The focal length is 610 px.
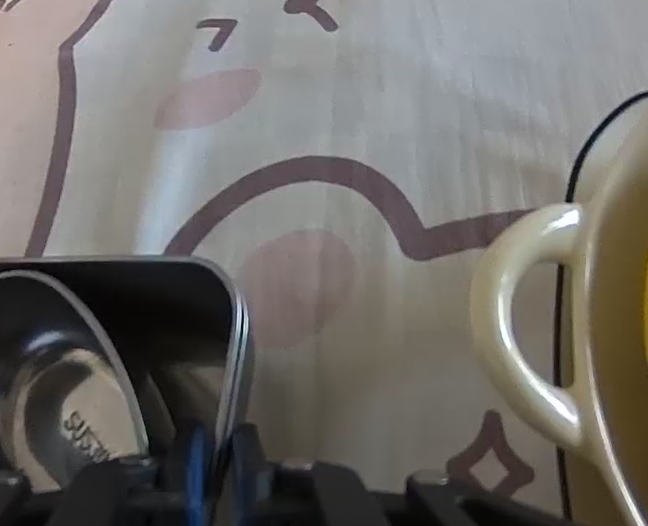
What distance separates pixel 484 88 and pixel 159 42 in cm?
16.5

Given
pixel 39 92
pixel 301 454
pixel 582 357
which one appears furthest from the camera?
pixel 39 92

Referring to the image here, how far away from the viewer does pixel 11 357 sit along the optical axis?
0.185 metres

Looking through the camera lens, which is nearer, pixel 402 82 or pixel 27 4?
pixel 402 82

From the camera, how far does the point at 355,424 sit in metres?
0.195

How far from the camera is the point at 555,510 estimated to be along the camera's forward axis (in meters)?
0.171

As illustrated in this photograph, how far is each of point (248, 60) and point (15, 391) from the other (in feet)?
0.587

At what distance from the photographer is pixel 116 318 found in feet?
0.613

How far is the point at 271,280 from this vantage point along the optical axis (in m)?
0.223

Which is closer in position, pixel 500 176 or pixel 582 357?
pixel 582 357

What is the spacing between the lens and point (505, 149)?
0.740 feet

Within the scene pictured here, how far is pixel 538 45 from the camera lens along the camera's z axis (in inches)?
9.57

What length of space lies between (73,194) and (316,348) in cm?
13.9

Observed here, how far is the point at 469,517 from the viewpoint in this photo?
3.21 inches

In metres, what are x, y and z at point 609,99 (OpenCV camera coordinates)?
(0.119, -0.067, 0.225)

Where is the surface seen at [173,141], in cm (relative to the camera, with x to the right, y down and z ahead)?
(-6.6, -5.4, 26.1)

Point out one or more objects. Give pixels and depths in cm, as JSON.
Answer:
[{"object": "round steel bowl", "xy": [24, 387], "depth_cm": 18.6}, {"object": "black square dish", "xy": [137, 289], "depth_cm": 17.5}, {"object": "cream handled dish", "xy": [605, 249], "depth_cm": 14.0}]

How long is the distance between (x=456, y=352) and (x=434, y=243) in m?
0.041
